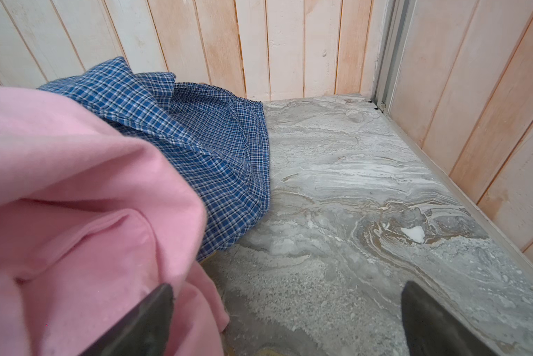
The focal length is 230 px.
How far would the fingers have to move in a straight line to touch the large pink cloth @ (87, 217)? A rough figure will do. The fingertips are 89 mm from the large pink cloth.
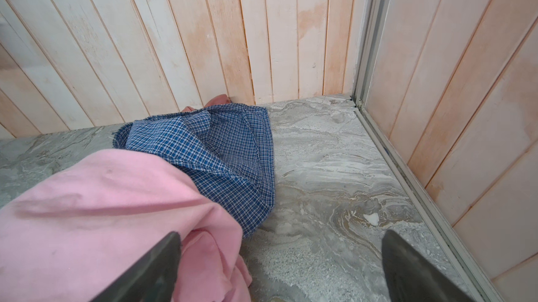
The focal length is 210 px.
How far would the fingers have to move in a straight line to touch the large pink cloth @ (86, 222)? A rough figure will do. The fingertips are 140 mm from the large pink cloth.
